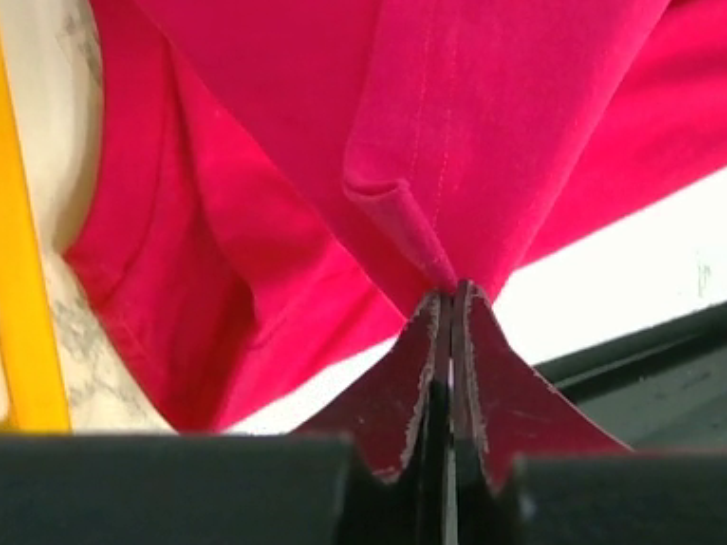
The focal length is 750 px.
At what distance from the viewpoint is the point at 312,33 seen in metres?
0.224

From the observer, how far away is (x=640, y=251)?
15.38 inches

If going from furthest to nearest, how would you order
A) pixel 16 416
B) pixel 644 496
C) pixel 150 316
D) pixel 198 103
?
1. pixel 150 316
2. pixel 198 103
3. pixel 16 416
4. pixel 644 496

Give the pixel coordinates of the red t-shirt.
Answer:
(600,31)

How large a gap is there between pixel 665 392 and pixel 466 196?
0.316 meters

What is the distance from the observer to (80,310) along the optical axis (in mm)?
269

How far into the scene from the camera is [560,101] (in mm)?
215

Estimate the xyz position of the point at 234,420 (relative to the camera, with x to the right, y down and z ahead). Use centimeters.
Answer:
(-4.7, 5.4, 28.8)

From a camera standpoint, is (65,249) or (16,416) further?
(65,249)

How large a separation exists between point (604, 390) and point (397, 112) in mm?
274

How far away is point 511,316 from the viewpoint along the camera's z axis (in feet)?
1.194

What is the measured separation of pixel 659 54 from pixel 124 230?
0.811 feet

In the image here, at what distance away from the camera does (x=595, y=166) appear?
344 millimetres

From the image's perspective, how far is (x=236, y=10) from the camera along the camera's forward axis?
0.729ft

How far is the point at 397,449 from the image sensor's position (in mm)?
73

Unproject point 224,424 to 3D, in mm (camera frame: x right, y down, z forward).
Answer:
(-49, 54, 283)

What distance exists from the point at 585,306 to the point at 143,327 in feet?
0.737
